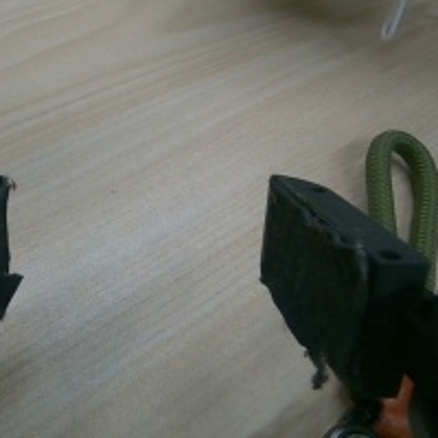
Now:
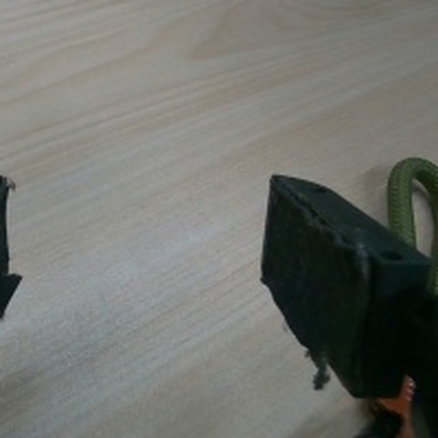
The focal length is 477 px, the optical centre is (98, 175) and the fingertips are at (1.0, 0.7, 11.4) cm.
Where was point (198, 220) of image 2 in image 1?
[171, 204]
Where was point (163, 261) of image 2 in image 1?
[135, 249]
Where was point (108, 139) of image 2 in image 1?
[76, 121]
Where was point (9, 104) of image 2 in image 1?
out of view
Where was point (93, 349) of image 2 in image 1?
[62, 346]
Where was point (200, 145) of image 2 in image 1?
[173, 125]
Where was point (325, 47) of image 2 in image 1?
[301, 16]
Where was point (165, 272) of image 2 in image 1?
[137, 261]
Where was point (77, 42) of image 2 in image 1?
[42, 19]
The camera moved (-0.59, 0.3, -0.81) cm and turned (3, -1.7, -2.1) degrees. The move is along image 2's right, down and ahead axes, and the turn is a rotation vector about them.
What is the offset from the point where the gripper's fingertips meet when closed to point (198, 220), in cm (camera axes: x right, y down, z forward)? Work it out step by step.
In image 1: (171, 204)
Lens distortion: small
Without the rotation = (171, 204) rotated by (-3, 1.7, 2.1) degrees = (184, 232)
Shift in x = 184 - 198 = -14 px
Pixels from centre = 184 - 98 = 86 px
Depth = (focal length * move right - pixels from centre * move ahead) / shift = (477 * (-0.59) - 86 * (-0.81)) / (-14) = (-281.43 - (-69.66)) / (-14) = -211.77 / (-14) = 15.1 cm
Right of the camera = (x - centre x) * depth / focal length = (198 - 98) * 15.1 / 477 = 3.2 cm
Down from the camera = (y - centre y) * depth / focal length = (220 - 175) * 15.1 / 477 = 1.4 cm
Offset = (right, down, depth) - fingertips = (3.2, 1.4, 15.1) - (1.0, 0.7, 11.4) = (2.2, 0.7, 3.7) cm
Between the fingers? no
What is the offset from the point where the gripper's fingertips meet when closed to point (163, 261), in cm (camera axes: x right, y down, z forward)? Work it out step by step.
In image 1: (135, 249)
Lens distortion: small
Without the rotation = (135, 249) rotated by (-3, 1.7, 2.1) degrees = (146, 277)
Shift in x = 146 - 163 = -17 px
Pixels from centre = 146 - 98 = 48 px
Depth = (focal length * move right - pixels from centre * move ahead) / shift = (477 * (-0.59) - 48 * (-0.81)) / (-17) = (-281.43 - (-38.88)) / (-17) = -242.55 / (-17) = 14.3 cm
Right of the camera = (x - centre x) * depth / focal length = (163 - 98) * 14.3 / 477 = 1.9 cm
Down from the camera = (y - centre y) * depth / focal length = (261 - 175) * 14.3 / 477 = 2.6 cm
Offset = (right, down, depth) - fingertips = (1.9, 2.6, 14.3) - (1.0, 0.7, 11.4) = (0.9, 1.9, 2.9) cm
Between the fingers? no
